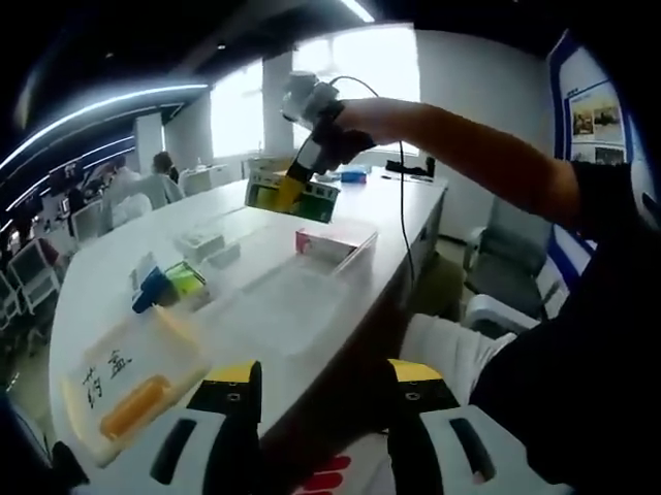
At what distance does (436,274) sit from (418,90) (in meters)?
1.743

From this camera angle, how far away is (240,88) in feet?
7.825

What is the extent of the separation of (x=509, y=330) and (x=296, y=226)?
590 millimetres

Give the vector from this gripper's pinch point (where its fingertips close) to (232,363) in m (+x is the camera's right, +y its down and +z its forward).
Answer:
(-0.102, 0.061, 0.081)

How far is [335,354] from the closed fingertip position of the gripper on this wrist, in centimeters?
11.2

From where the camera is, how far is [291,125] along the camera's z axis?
2340mm

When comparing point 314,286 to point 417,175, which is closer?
point 314,286

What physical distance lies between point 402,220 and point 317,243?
0.304 metres

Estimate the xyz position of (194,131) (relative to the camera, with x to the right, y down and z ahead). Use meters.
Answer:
(-2.646, -2.587, 3.145)

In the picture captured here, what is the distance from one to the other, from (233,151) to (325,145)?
3596mm

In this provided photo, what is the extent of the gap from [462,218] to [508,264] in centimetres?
102.5

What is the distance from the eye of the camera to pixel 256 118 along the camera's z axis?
2544 millimetres

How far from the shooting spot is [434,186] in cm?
113.4

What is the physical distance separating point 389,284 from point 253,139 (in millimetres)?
3283

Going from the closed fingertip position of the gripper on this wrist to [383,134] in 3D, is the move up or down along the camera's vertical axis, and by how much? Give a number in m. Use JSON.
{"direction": "up", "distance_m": 0.214}

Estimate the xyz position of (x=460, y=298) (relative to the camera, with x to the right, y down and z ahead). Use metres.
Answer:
(0.898, 0.250, 1.278)

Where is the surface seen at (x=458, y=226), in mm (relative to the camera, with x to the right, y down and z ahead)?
(1340, -367, 1948)

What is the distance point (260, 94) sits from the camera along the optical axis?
2.311 m

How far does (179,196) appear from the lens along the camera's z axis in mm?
1147

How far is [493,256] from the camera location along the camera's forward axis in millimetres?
1075

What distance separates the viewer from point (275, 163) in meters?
2.632

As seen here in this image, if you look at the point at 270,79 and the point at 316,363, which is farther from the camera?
the point at 270,79

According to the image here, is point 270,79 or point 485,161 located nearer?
point 485,161

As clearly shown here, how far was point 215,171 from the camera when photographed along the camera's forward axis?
2.723m

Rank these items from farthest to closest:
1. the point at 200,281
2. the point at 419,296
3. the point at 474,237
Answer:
the point at 419,296 → the point at 474,237 → the point at 200,281

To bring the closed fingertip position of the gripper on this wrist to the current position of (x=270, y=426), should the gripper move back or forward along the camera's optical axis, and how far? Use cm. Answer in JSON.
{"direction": "forward", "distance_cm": 2.4}

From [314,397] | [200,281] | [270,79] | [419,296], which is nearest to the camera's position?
[314,397]
